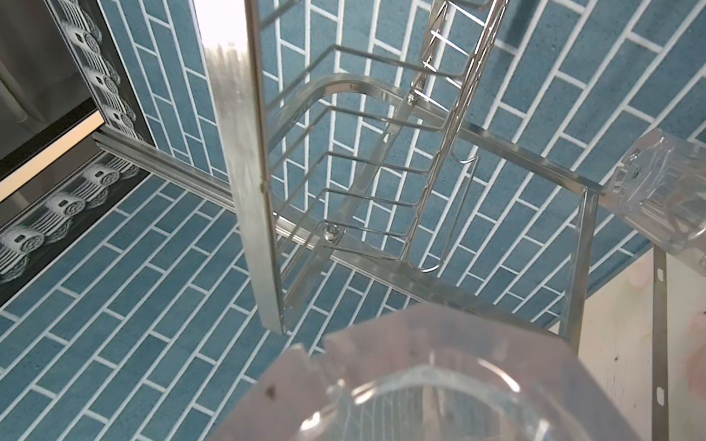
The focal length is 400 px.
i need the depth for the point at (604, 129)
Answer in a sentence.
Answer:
Its depth is about 417 mm.
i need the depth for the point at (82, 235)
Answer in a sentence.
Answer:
Its depth is about 831 mm.
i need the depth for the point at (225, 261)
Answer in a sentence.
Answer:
Its depth is about 824 mm.
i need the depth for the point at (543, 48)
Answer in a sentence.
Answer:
Its depth is about 395 mm.
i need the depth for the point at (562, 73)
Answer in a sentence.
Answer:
Its depth is about 401 mm.
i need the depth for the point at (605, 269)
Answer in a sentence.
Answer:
Its depth is about 556 mm.
